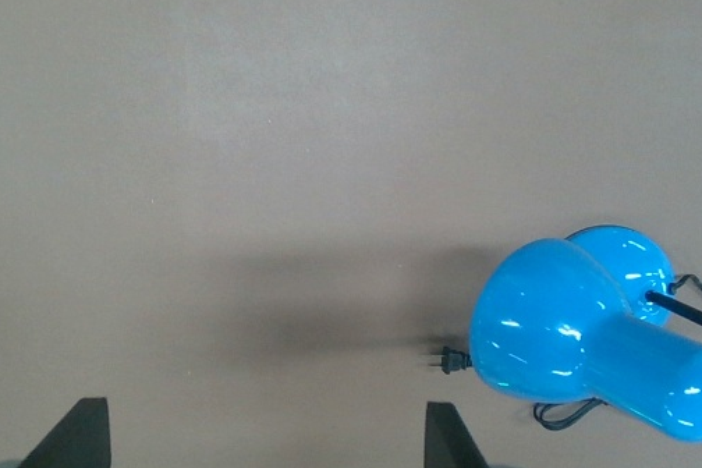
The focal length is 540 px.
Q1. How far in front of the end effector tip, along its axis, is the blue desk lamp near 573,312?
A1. Approximately 15.7 cm

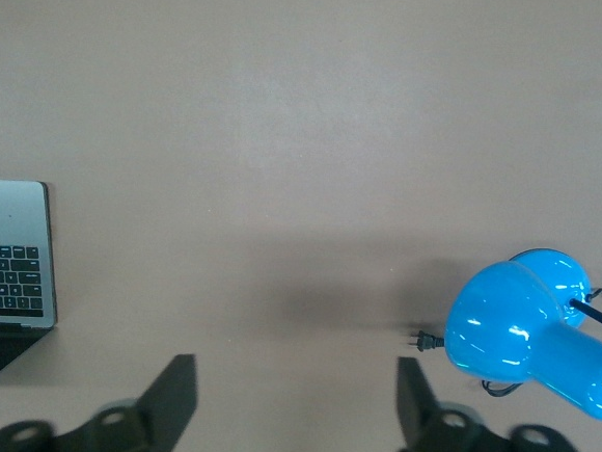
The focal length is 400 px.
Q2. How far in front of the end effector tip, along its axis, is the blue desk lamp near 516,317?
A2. Approximately 16.0 cm

